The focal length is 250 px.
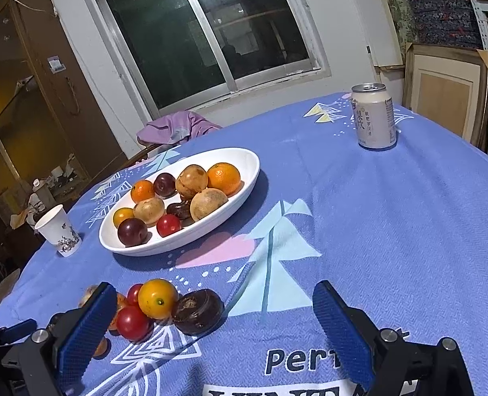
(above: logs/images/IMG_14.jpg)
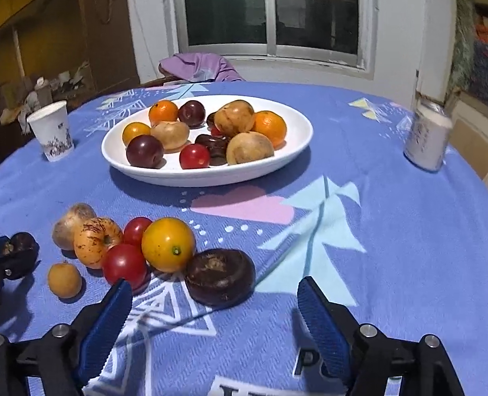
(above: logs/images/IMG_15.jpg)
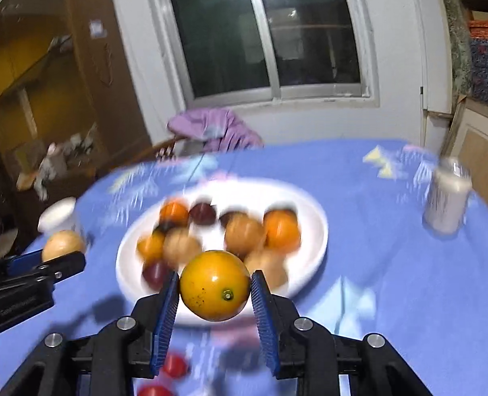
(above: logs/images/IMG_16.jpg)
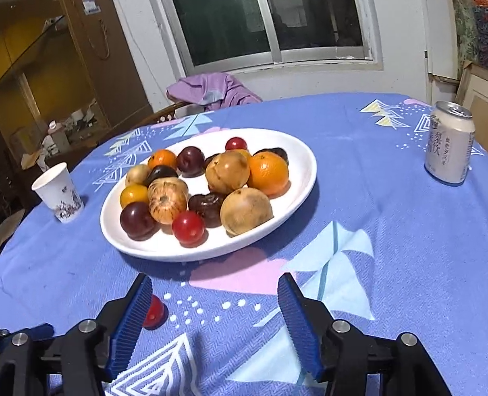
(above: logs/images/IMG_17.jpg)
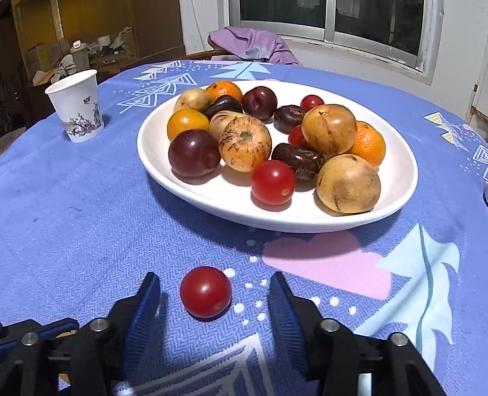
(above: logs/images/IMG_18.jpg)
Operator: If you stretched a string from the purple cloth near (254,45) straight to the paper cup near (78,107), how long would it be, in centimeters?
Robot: 90.1
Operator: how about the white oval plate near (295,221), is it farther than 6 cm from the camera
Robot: Yes.
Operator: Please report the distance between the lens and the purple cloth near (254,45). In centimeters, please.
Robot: 91.3
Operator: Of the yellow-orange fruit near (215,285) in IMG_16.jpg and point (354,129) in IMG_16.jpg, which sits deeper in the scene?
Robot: point (354,129) in IMG_16.jpg
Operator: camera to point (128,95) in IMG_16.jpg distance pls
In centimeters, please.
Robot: 125.4
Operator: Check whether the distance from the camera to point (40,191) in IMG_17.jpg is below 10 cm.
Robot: No.
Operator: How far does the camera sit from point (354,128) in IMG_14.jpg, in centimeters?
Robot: 41.1
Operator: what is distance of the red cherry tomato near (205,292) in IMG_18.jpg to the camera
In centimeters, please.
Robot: 11.3
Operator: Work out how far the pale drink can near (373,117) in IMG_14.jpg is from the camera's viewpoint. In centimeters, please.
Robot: 30.2
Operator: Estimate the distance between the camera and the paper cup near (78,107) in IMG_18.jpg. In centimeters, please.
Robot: 23.7
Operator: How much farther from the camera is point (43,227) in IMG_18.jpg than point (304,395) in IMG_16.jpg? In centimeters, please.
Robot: 11.7
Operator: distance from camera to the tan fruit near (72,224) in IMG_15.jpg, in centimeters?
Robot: 15.9
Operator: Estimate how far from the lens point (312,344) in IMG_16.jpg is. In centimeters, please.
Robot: 6.5
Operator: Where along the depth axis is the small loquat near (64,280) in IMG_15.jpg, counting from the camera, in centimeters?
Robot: 13.0
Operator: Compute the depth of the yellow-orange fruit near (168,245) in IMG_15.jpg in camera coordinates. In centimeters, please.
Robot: 14.5
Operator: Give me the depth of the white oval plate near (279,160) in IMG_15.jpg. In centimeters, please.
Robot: 21.6
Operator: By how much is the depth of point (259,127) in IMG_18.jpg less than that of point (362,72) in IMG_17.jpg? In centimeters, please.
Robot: 93.3
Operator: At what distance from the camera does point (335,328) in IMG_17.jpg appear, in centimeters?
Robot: 7.4
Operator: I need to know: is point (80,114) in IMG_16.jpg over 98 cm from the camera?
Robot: Yes.
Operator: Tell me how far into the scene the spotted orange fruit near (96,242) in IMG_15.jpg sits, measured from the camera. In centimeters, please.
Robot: 14.7
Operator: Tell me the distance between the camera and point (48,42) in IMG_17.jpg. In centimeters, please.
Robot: 93.6
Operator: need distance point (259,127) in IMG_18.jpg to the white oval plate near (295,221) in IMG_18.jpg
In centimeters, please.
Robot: 8.1
